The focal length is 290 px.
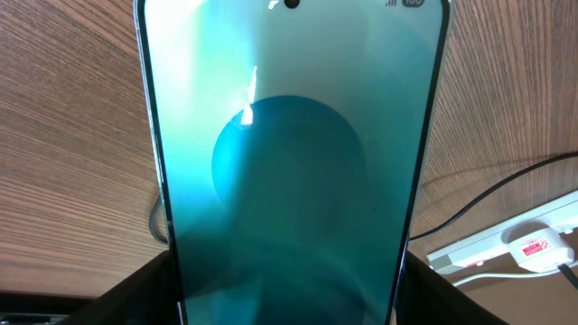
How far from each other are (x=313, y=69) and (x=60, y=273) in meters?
0.349

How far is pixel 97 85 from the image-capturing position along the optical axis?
0.134 meters

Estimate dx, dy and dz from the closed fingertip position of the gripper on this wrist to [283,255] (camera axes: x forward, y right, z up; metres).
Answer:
(-0.010, -0.001, 0.007)

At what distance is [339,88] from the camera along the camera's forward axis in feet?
0.228

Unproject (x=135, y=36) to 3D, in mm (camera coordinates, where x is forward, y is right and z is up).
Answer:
(119, -64, 52)

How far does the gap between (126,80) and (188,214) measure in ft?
0.292

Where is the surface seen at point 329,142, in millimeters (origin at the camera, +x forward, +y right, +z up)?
(74, 10, 5)

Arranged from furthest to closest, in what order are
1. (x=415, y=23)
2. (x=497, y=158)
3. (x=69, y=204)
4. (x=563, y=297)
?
(x=563, y=297) → (x=497, y=158) → (x=69, y=204) → (x=415, y=23)

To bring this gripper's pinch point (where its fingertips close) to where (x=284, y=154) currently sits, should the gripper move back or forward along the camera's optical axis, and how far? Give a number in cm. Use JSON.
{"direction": "back", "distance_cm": 2.0}

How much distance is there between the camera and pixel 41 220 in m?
0.212

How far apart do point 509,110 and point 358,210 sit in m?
0.174

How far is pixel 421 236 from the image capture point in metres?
0.347

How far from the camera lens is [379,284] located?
0.087 meters

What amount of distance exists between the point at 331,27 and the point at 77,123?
0.478 feet

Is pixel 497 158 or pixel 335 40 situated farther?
pixel 497 158

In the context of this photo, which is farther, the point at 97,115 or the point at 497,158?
the point at 497,158

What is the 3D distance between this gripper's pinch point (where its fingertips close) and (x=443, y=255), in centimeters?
38.0

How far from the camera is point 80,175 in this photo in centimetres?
18.0

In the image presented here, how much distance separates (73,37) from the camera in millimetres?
116

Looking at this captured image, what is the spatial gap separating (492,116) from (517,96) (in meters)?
0.018

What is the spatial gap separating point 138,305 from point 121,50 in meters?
0.104

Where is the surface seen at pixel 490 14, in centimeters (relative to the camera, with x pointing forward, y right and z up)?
(13.5, 9.4, 6.9)

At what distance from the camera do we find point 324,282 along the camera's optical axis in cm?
8.8

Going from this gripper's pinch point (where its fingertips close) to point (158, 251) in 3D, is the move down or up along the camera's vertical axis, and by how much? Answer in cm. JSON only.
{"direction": "down", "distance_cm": 5.0}

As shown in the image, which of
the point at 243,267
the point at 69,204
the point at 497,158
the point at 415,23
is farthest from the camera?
the point at 497,158

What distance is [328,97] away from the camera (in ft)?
0.230

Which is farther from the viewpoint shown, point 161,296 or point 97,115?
point 97,115
